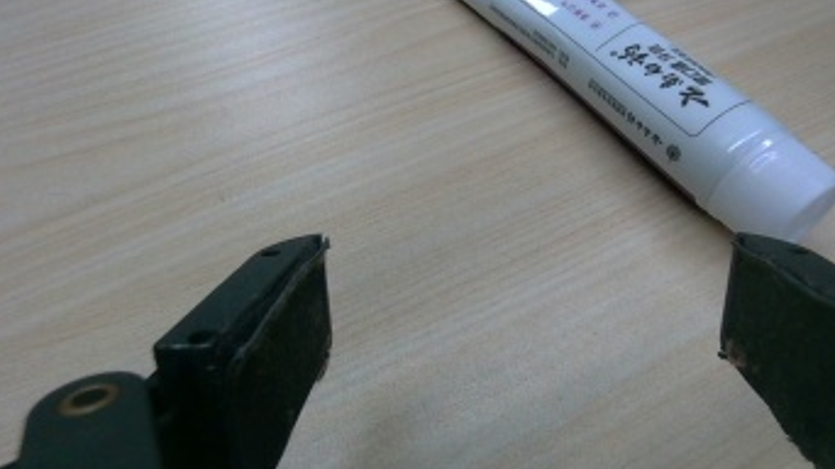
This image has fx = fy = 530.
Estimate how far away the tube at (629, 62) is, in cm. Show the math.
True span ≈ 3.0 cm
Endpoints: (591, 108), (655, 32)
Span in pixels = √((655 - 591)² + (108 - 32)²) = 99 px
Distance from the camera = focal length × true span / span in pixels = 530 × 3.0 / 99 = 16.1 cm
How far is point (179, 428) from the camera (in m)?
0.064
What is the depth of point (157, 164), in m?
0.165
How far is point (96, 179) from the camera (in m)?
0.161
